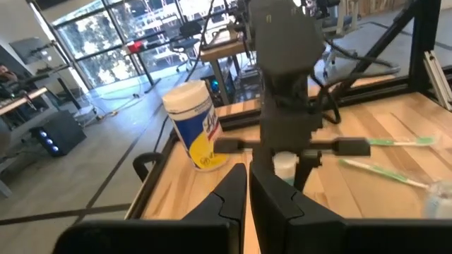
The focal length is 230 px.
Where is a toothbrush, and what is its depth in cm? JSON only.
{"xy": [377, 169], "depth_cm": 43.3}
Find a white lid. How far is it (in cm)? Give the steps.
Position in the image: (188, 94)
Opposite edges: (163, 103), (207, 89)
Apparent size = sqrt((207 - 163)**2 + (103 - 89)**2) = 46 px
Physical size ~ 10.2 cm
Distance = focal length * physical size / apparent size = 230 * 10.2 / 46 = 51.0 cm
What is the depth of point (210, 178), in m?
0.562
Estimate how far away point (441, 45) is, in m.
2.599
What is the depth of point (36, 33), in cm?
413.2
